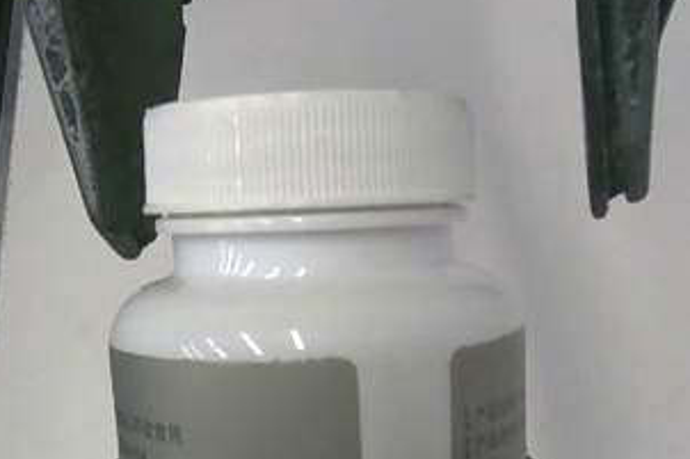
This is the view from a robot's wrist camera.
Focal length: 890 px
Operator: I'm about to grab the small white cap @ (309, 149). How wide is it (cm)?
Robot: Around 1.1 centimeters across.
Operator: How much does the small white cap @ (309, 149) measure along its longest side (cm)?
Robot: Best guess, 3.5 centimeters.
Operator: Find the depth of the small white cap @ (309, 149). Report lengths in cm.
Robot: That's 8.6 centimeters.
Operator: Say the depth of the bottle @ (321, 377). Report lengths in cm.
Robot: Looks like 8.6 centimeters.
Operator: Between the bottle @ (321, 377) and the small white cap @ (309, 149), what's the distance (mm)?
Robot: Just about 22 millimeters.
